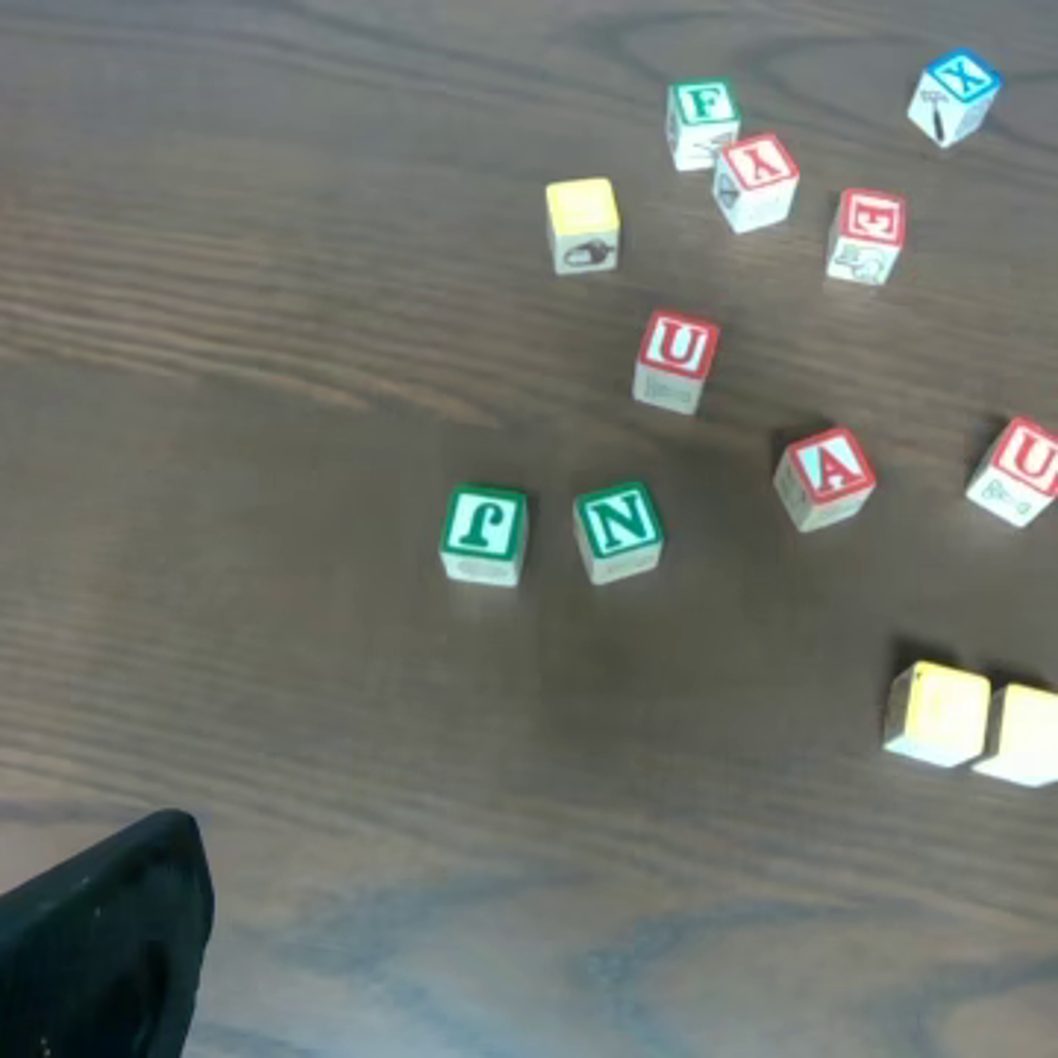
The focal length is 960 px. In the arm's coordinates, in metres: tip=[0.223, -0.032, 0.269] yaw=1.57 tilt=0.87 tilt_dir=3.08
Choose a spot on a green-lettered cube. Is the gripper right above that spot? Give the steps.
Green-lettered cube: pixel (489, 512)
Spot straight below the gripper: (573, 924)
Offset right in the image ≈ -0.040 m
Offset up in the image ≈ 0.150 m
Image right, in the arm's axes = (cos(yaw), sin(yaw)) = (cos(1.57), sin(1.57)) = (0.001, 1.000)
Image up, in the arm's axes = (-sin(yaw), cos(yaw)) = (-1.000, 0.001)
Move = offset right · image right + offset up · image up = -0.040 · (0.001, 1.000) + 0.150 · (-1.000, 0.001) = (-0.150, -0.040) m
Goal = tip + move = (0.223, -0.032) + (-0.150, -0.040) = (0.073, -0.072) m
Distance to move = √((-0.150)² + (-0.040)²) = 0.155 m
Lined up (within 0.02 m)? 0.155 ≥ 0.02, so no
